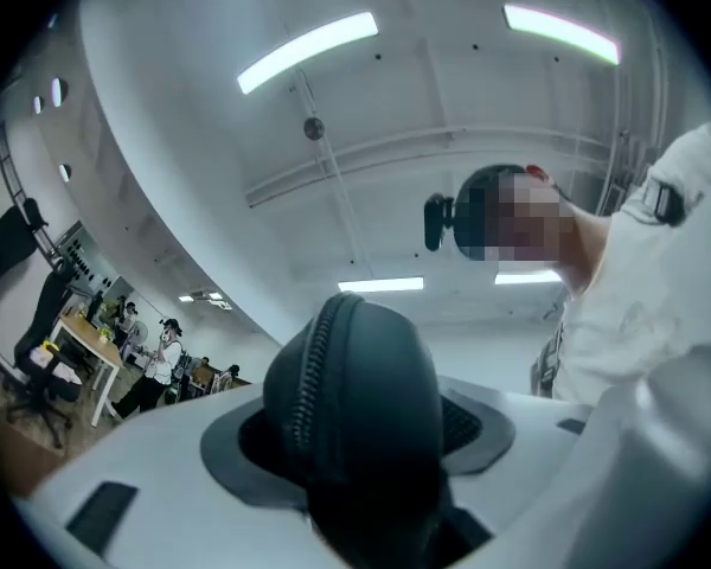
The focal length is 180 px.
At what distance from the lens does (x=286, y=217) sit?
2672 millimetres

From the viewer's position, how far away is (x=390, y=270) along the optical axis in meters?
2.92

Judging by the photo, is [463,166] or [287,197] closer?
[463,166]

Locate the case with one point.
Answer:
(360,415)

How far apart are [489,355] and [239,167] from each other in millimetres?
5081

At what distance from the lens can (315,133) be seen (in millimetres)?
1210

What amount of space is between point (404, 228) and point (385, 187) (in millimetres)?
623

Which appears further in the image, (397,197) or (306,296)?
(306,296)

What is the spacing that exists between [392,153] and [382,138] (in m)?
0.21

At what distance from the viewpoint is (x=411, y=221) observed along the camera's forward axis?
231.4cm

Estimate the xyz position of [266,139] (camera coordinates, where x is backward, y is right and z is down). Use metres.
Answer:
(-1.840, -1.183, -1.912)

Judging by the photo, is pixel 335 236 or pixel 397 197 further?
pixel 335 236

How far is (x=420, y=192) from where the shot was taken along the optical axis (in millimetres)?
2019

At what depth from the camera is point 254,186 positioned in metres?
2.21

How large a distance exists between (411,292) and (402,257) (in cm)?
69.2

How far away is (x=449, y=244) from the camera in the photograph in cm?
234.9

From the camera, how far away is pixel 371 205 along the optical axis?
7.511 feet

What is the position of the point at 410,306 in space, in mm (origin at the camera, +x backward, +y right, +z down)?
(-3305, 1053, 419)
